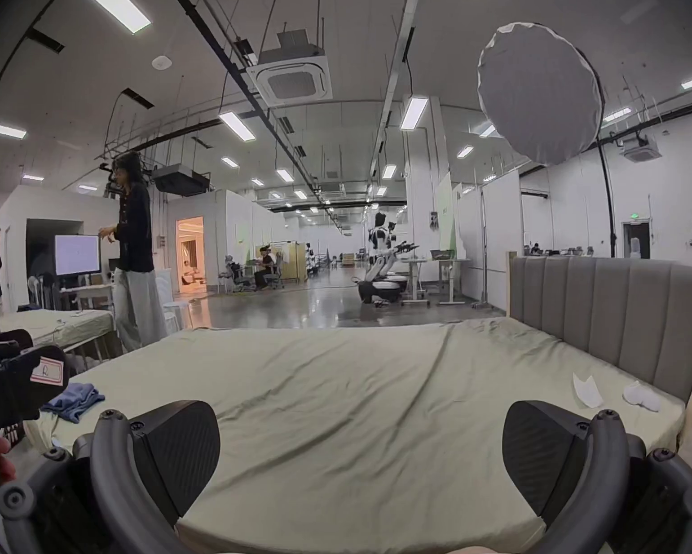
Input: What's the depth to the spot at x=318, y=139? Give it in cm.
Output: around 801.4 centimeters
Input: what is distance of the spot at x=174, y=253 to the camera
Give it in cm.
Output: around 695.5 centimeters
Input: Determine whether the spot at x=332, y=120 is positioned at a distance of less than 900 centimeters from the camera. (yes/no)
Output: yes
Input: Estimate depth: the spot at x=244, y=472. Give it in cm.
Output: around 34.9 centimeters
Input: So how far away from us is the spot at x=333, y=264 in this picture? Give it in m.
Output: around 8.175 meters
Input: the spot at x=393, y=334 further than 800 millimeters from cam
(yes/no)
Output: yes
